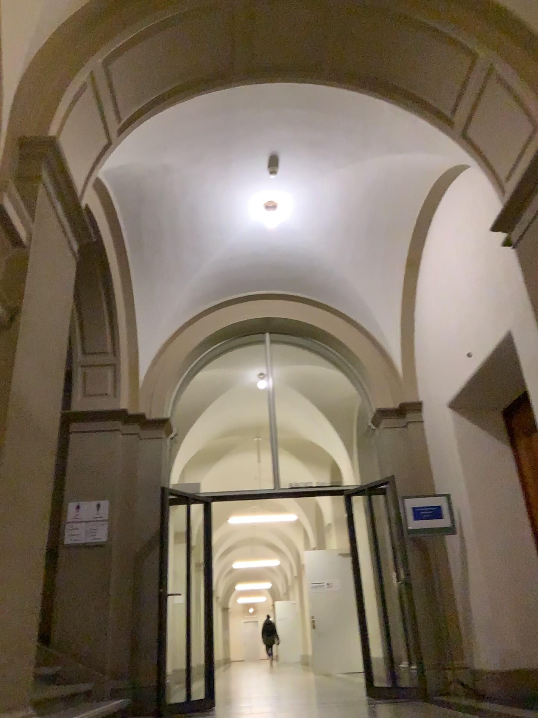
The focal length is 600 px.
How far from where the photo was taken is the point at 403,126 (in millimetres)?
4926

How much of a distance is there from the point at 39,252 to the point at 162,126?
2217mm

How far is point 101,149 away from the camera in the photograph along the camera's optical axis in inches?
160

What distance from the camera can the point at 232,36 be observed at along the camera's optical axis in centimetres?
430

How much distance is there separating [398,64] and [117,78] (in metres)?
1.97

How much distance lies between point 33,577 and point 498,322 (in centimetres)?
387

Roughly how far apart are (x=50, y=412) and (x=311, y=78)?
10.3 ft

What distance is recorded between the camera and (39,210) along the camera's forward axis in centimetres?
312

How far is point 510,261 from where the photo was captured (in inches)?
185

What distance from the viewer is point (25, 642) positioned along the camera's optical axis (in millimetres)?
2570

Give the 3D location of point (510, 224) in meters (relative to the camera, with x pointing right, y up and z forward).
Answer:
(1.61, 0.85, 3.97)

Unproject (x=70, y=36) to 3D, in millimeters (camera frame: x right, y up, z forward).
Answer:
(-1175, 1870, 3549)

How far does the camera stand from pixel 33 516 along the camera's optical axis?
2750 mm

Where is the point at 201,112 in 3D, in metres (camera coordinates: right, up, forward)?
(-0.54, 1.95, 4.88)

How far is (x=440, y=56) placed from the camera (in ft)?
13.3

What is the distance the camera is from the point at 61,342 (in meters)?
3.38
